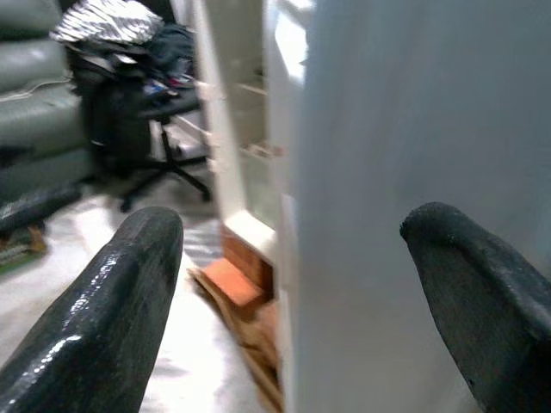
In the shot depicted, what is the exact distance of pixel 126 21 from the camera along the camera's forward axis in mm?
1232

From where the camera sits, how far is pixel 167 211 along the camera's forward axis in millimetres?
95

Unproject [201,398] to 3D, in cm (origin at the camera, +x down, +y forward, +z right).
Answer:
(47.7, 84.5, -17.9)

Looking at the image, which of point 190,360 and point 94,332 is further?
point 190,360

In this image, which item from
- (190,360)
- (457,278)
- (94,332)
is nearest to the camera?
(94,332)

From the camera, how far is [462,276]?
7.5 cm

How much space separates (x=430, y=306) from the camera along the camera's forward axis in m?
0.090

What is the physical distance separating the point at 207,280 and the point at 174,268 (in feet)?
3.342

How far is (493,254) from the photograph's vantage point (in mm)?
70

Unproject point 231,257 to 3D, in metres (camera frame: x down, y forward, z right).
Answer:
(0.168, 1.078, -0.134)

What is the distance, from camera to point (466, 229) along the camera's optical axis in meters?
0.077

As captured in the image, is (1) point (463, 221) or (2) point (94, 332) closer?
(2) point (94, 332)

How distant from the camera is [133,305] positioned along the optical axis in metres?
0.065

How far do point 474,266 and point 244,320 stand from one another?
957 mm

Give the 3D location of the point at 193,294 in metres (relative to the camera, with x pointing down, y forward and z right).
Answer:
(0.286, 1.090, -0.255)

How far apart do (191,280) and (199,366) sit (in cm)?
29.8

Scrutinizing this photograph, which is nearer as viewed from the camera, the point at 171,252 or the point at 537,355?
the point at 537,355

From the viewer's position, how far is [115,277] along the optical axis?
2.49 inches

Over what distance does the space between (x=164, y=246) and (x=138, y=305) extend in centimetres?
1.5

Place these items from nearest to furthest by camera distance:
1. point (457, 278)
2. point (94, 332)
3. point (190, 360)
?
point (94, 332)
point (457, 278)
point (190, 360)

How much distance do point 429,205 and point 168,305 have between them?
0.072 m

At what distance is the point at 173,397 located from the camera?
85.2 centimetres
